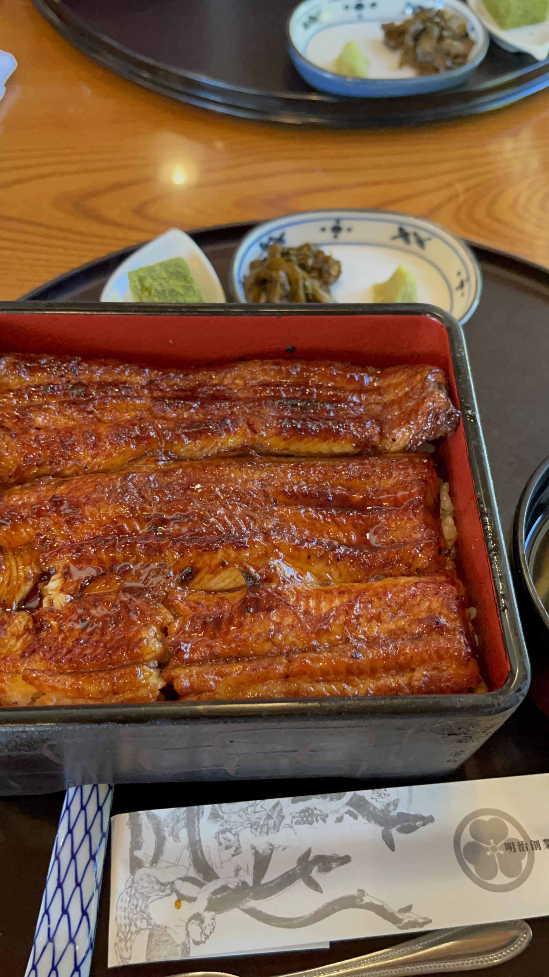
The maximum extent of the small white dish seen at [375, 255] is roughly 12.0 cm.
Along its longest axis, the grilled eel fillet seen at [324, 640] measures 9.4 cm.
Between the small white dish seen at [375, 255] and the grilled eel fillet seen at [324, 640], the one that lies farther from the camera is the small white dish.
